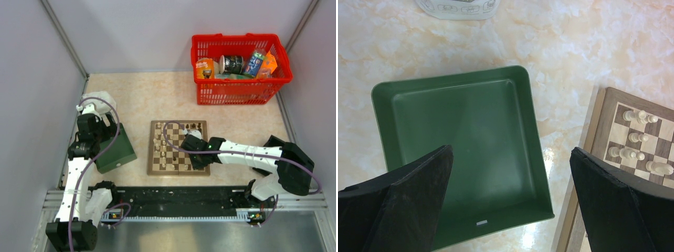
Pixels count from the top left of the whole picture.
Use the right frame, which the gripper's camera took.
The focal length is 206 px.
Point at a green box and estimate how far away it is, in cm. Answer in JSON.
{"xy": [464, 131], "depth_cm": 29.6}
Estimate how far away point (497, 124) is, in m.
0.306
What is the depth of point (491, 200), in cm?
30.3
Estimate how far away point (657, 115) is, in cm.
34.2
